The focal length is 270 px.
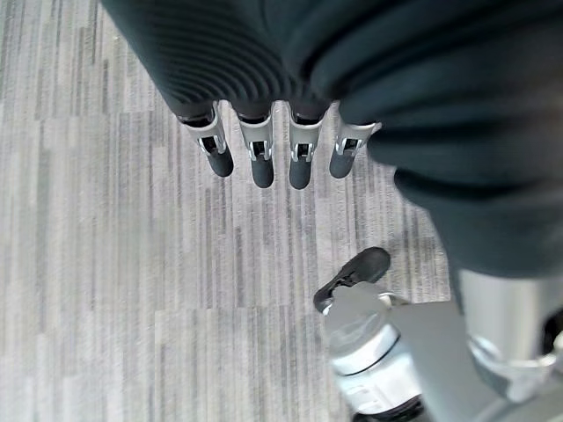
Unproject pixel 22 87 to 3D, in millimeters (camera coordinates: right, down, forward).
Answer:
(-612, -323, 623)

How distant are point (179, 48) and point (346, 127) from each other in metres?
0.08

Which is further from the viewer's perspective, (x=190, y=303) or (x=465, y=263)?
(x=190, y=303)

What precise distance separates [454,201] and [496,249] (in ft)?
0.07

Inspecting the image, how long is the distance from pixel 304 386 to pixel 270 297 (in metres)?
0.19

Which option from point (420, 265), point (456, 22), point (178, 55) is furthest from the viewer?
point (420, 265)

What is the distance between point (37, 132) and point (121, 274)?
38.0cm

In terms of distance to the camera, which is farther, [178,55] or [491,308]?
[491,308]

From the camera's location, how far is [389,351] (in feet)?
0.71

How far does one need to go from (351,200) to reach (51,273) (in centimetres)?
65.6

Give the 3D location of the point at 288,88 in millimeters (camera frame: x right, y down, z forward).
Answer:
(0, -42, 84)

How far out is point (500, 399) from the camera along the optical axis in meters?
0.13

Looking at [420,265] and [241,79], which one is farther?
[420,265]

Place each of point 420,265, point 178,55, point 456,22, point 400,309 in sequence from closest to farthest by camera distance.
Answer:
point 456,22 < point 178,55 < point 400,309 < point 420,265

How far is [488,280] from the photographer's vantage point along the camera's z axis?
0.09m

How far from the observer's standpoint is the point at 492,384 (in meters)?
0.13

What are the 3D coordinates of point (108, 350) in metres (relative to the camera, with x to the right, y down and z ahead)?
(-0.374, 0.256, 0.573)

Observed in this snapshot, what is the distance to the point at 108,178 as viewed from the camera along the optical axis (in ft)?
1.96

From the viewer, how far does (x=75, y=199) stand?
0.60 meters

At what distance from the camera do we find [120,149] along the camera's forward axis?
0.60 metres

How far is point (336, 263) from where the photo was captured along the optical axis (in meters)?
0.56

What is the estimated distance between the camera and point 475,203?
62 millimetres

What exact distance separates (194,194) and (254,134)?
0.48 meters
